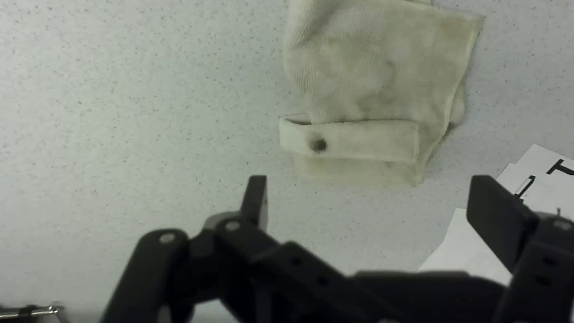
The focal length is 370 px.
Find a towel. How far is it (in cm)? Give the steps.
Pixel: (373, 62)
Edge pixels: (283, 62), (466, 72)
Span in the image = √((466 − 283)² + (72 − 62)²) = 183 px
True span ≈ 15.6 cm
Depth = focal length × true span / span in the image = 370 × 15.6 / 183 = 31.5 cm
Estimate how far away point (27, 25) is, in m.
0.299
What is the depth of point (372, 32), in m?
0.296
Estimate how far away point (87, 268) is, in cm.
45.7
